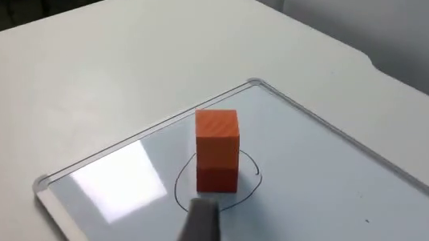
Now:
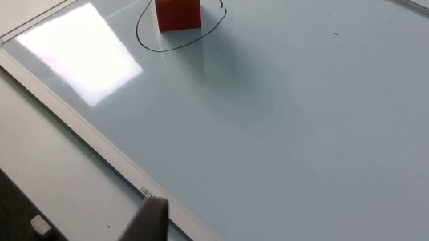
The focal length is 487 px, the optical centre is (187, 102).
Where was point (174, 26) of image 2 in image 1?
[211, 188]
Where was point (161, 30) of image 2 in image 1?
[198, 191]
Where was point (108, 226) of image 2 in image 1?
out of view
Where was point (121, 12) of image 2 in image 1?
[163, 164]
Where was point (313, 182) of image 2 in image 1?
out of view
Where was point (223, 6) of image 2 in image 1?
[259, 174]
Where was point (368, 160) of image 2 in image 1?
out of view
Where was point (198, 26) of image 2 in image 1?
[233, 192]
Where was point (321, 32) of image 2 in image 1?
[351, 216]
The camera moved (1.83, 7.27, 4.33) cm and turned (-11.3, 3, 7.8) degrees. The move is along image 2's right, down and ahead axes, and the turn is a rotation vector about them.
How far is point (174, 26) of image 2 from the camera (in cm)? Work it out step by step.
Same point in image 1: (211, 188)
Lens distortion: small
With the camera's turn undone = (211, 188) rotated by (11.3, -3, -7.8) degrees = (190, 89)
Parallax in y = 89 - 26 = 63 px
Pixels from centre = 89 - 102 = -13 px
Depth = (focal length * move down - pixels from centre * move ahead) / parallax = (487 * 7.27 - (-13) * 4.33) / 63 = (3540.49 - (-56.29)) / 63 = 3596.78 / 63 = 57.1 cm
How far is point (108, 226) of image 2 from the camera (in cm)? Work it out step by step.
Same point in image 1: out of view, so can't triangulate
Depth ≈ 41.0 cm
